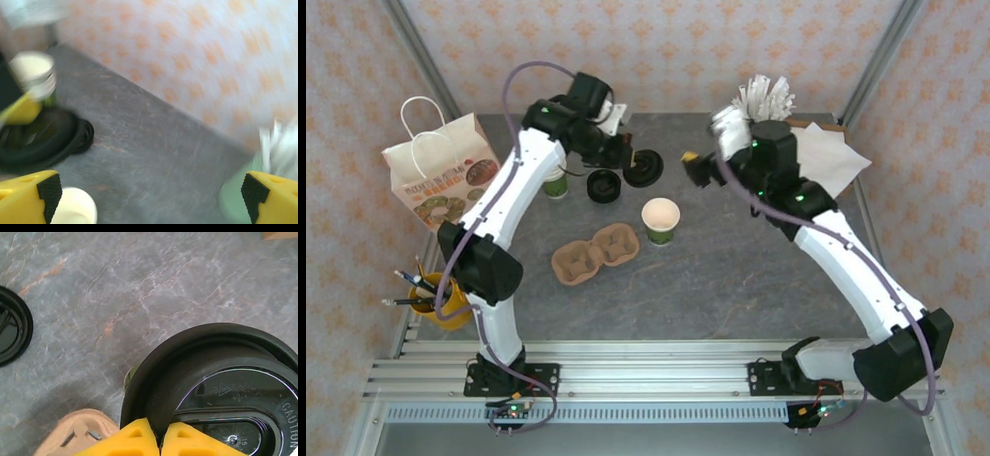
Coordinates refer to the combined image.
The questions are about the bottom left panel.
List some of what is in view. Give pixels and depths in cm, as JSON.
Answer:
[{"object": "black lid", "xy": [241, 406], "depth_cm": 9.4}]

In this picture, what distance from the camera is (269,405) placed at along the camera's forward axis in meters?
0.095

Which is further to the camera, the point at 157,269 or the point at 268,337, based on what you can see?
the point at 157,269

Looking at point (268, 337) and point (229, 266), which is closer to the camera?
point (268, 337)

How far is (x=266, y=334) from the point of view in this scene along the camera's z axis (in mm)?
102

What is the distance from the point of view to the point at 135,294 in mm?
352

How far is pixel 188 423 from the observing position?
9.1cm

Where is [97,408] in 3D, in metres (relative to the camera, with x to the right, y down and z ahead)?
(-0.068, 0.085, 0.328)

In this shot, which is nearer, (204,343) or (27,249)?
(204,343)

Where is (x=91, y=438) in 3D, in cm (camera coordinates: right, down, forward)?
(-7.5, 12.1, 31.9)

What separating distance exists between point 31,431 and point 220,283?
0.347 meters

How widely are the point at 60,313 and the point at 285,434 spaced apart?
285 mm

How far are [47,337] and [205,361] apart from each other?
268mm

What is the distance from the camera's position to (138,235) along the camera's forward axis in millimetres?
356

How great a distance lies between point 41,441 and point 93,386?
0.295 feet

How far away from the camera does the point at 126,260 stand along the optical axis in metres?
0.349

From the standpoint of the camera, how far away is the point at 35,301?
307 mm

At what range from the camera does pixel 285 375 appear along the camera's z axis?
9.0 cm
